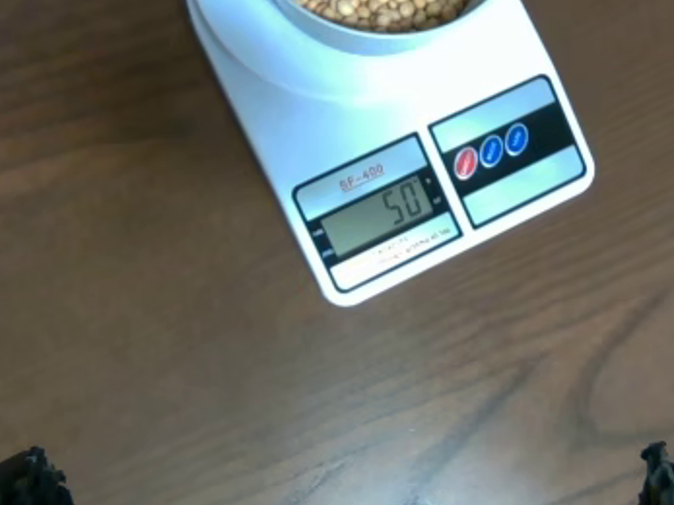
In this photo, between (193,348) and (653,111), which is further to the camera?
(653,111)

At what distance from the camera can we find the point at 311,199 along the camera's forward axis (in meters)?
0.297

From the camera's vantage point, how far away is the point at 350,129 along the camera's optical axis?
300 mm

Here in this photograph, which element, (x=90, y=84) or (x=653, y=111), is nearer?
(x=90, y=84)

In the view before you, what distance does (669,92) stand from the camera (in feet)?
1.120

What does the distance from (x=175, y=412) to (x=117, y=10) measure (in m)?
0.201

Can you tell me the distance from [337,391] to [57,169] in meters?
0.174

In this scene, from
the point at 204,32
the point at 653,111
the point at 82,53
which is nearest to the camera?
the point at 204,32

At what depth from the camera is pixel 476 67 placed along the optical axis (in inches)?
12.16

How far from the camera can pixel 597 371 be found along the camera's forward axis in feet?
1.054

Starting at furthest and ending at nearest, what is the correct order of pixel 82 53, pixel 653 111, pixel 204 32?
pixel 653 111, pixel 82 53, pixel 204 32

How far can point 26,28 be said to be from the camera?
31.8 cm

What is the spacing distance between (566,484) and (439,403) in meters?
0.078

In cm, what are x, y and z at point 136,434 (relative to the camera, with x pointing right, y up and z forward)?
(-9.5, -8.7, 30.1)

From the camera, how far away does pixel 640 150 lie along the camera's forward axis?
336 millimetres

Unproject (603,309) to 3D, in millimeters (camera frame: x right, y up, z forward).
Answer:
(140, -30, 325)

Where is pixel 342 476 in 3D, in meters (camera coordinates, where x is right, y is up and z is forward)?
(0.003, -0.110, 0.306)

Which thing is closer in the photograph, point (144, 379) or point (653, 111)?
point (144, 379)

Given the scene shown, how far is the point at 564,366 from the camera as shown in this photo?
32.0 cm

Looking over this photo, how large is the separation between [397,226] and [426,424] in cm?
10.0

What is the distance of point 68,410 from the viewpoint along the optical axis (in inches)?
11.81

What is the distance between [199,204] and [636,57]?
0.248m

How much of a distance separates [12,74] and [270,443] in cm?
22.0
